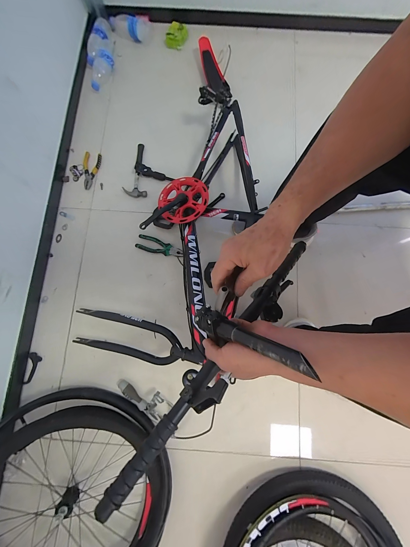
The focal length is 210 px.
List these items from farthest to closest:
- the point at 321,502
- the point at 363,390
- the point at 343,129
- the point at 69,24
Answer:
the point at 69,24 → the point at 321,502 → the point at 343,129 → the point at 363,390

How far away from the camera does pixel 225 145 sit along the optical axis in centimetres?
88.5

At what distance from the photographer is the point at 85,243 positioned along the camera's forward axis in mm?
788

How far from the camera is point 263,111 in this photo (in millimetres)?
1147

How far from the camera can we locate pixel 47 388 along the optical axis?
68.3 cm

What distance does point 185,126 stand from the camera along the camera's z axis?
92.0 cm

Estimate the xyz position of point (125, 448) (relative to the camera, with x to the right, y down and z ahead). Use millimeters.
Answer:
(-250, 548, 659)

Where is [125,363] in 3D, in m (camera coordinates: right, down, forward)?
(-0.267, 0.303, 0.714)

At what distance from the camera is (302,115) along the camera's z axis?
1.265 meters

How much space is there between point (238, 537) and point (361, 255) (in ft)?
3.118

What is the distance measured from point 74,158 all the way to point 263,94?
0.963 meters

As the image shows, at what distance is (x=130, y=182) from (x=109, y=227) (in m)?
0.200

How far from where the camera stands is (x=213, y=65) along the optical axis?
96.0cm

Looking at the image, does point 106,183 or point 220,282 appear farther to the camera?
point 106,183

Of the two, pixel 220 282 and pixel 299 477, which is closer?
pixel 220 282

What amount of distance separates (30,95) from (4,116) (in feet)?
0.508

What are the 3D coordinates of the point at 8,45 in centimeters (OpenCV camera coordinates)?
(-63.7, -73.9, 68.5)

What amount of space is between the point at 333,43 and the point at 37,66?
4.518 feet

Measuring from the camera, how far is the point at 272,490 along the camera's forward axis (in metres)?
0.613

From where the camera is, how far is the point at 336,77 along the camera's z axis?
1201 mm

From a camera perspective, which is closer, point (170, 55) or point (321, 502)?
point (321, 502)

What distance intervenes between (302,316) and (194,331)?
0.402 meters

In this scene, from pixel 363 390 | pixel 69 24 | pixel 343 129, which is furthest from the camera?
pixel 69 24
